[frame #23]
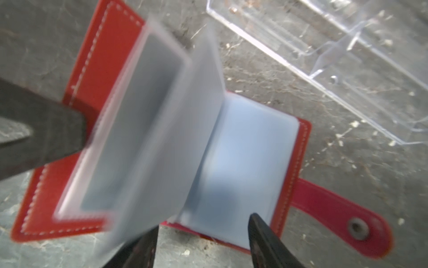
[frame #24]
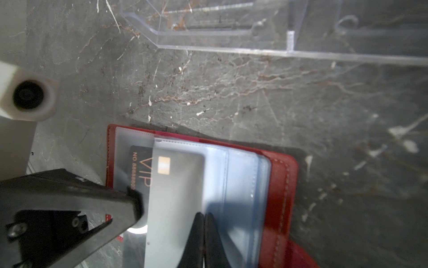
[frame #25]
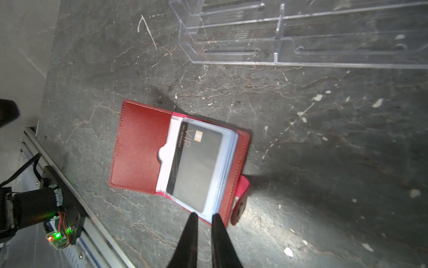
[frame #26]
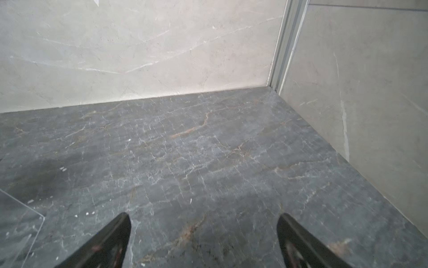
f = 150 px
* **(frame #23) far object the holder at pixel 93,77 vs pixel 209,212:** pixel 209,212
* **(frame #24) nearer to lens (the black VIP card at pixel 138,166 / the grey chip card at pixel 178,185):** grey chip card
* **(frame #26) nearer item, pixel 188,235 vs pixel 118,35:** pixel 188,235
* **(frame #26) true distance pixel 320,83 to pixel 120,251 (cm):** 43.5
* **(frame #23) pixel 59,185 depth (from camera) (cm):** 6.4
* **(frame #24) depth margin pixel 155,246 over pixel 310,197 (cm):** 4.2
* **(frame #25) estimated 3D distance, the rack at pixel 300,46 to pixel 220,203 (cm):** 16.0
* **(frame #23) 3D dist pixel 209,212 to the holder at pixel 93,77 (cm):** 9.9
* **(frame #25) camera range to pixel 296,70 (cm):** 13.9
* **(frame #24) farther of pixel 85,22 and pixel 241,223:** pixel 85,22
